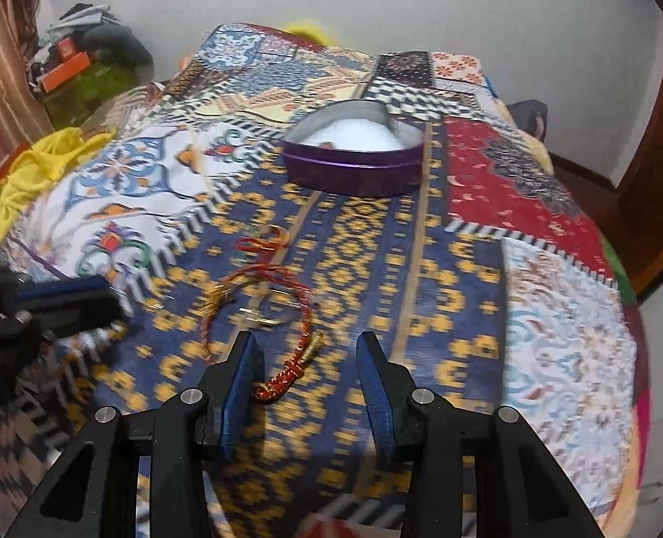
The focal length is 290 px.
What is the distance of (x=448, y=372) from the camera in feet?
0.38

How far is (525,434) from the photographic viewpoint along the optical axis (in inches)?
2.29

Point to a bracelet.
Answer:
[286,373]

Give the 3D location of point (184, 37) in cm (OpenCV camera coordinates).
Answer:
(-74.2, -125.2, 106.0)

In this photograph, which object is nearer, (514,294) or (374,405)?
(374,405)

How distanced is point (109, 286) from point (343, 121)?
213 millimetres

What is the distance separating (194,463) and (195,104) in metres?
0.35

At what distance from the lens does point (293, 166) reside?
195 millimetres

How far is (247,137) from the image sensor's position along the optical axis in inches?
9.73

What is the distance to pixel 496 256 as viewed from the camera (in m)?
0.15

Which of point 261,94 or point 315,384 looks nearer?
point 315,384

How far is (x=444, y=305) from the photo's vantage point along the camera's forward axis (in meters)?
0.14

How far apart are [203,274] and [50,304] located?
3.46 inches

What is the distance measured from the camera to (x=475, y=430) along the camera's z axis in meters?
0.07

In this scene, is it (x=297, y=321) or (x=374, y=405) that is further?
(x=297, y=321)

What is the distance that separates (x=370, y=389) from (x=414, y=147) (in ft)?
0.48

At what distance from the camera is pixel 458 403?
0.11m

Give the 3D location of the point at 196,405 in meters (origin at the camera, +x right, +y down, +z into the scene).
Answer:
(-0.037, 0.039, 0.070)
